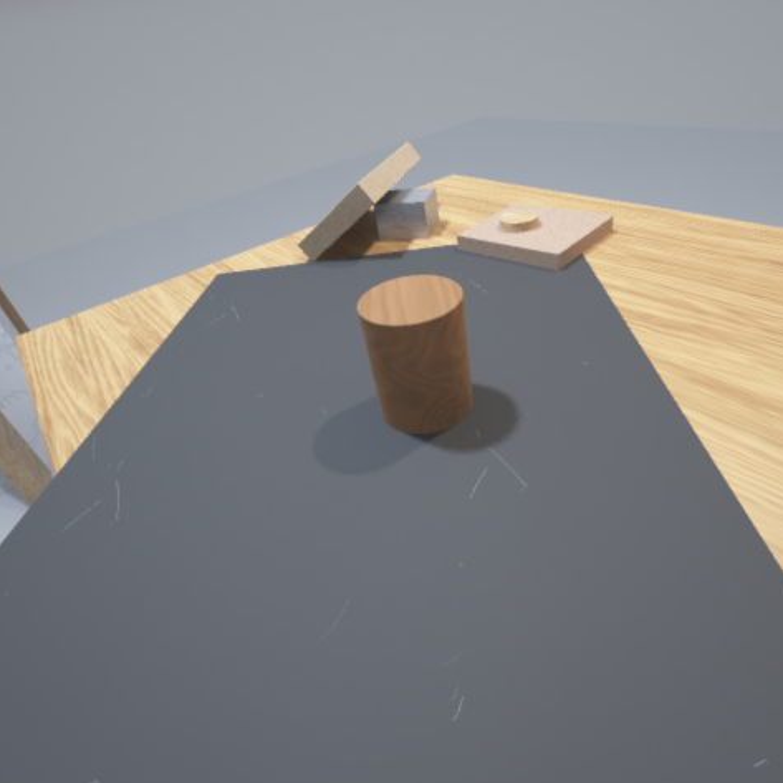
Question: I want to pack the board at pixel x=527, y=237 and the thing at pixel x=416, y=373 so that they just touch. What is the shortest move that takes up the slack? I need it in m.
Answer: 0.159

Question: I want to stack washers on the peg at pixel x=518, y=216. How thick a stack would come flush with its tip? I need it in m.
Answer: 0.009

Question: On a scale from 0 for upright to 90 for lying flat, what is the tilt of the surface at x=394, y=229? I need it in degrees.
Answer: 0

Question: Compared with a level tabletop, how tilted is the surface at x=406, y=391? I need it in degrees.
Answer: 90

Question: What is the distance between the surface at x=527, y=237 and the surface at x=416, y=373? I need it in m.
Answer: 0.239

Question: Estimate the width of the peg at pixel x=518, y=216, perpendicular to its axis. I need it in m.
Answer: 0.034

